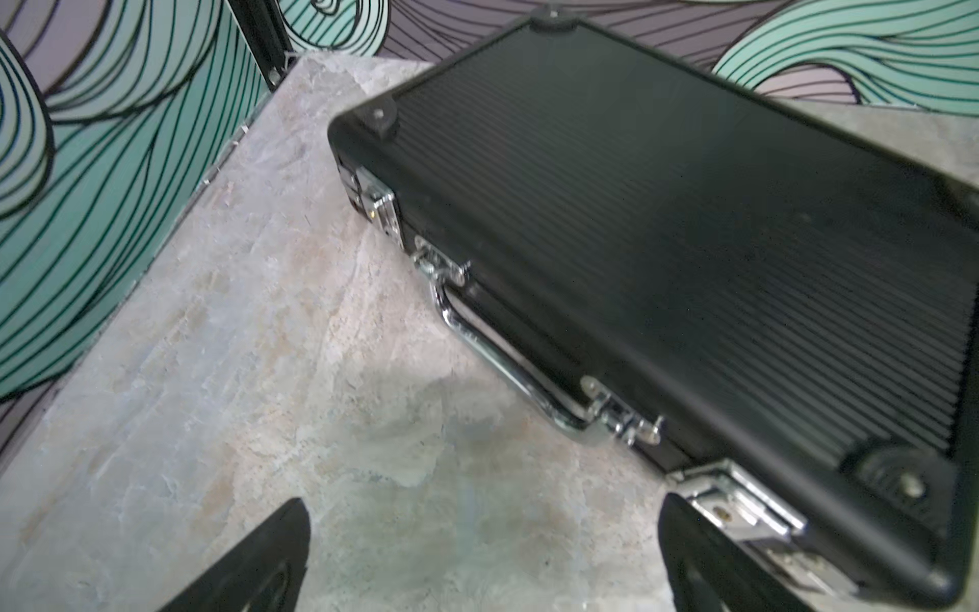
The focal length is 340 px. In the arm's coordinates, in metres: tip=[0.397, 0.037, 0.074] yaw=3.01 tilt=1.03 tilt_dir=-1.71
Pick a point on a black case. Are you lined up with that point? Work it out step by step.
Black case: at (705, 253)
Spot straight below the gripper: (481, 521)
Gap right in the picture: about 0.101 m
Gap up in the picture: about 0.095 m
Picture right, in the arm's axes = (cos(yaw), sin(yaw)) = (cos(3.01), sin(3.01)) = (-0.991, 0.131)
Picture up, in the arm's axes = (-sin(yaw), cos(yaw)) = (-0.131, -0.991)
Move = gap right * picture right + gap up * picture up = 0.101 * (-0.991, 0.131) + 0.095 * (-0.131, -0.991) = (-0.113, -0.081) m
Target = tip + move = (0.397, 0.037) + (-0.113, -0.081) = (0.284, -0.044) m
Distance to move = sqrt((-0.113)^2 + (-0.081)^2) = 0.139 m
Lined up (within 0.02 m)? 0.139 >= 0.02, so no
